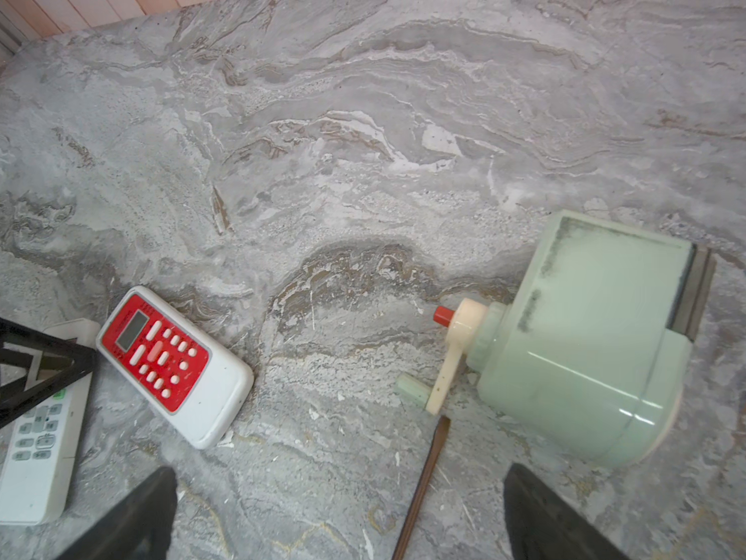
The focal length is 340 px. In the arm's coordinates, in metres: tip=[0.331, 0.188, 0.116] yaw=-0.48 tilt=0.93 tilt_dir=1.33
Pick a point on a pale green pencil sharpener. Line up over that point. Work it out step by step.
Pale green pencil sharpener: at (577, 355)
Going straight down, the gripper lands at: (392, 469)
Offset right in the image ≈ 0.083 m
Offset up in the image ≈ 0.038 m
Image right, in the arm's axes = (cos(yaw), sin(yaw)) = (cos(-0.48), sin(-0.48)) = (0.887, -0.462)
Image up, in the arm's axes = (-sin(yaw), cos(yaw)) = (0.462, 0.887)
Move = offset right * image right + offset up * image up = 0.083 * (0.887, -0.462) + 0.038 * (0.462, 0.887) = (0.091, -0.005) m
New position = tip + move = (0.331, 0.188) + (0.091, -0.005) = (0.422, 0.183) m
Length of the move = sqrt(0.091^2 + (-0.005)^2) = 0.091 m
Lined up before moving (within 0.02 m)? 0.091 >= 0.02, so no
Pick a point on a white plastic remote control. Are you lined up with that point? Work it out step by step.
White plastic remote control: at (193, 380)
Going straight down, the gripper lands at: (392, 469)
Offset right in the image ≈ -0.123 m
Offset up in the image ≈ 0.050 m
Image right, in the arm's axes = (cos(yaw), sin(yaw)) = (cos(-0.48), sin(-0.48)) = (0.887, -0.462)
Image up, in the arm's axes = (-sin(yaw), cos(yaw)) = (0.462, 0.887)
Move = offset right * image right + offset up * image up = -0.123 * (0.887, -0.462) + 0.050 * (0.462, 0.887) = (-0.086, 0.101) m
New position = tip + move = (0.331, 0.188) + (-0.086, 0.101) = (0.245, 0.289) m
Length of the move = sqrt((-0.086)^2 + 0.101^2) = 0.133 m
Lined up (within 0.02 m)? 0.133 >= 0.02, so no
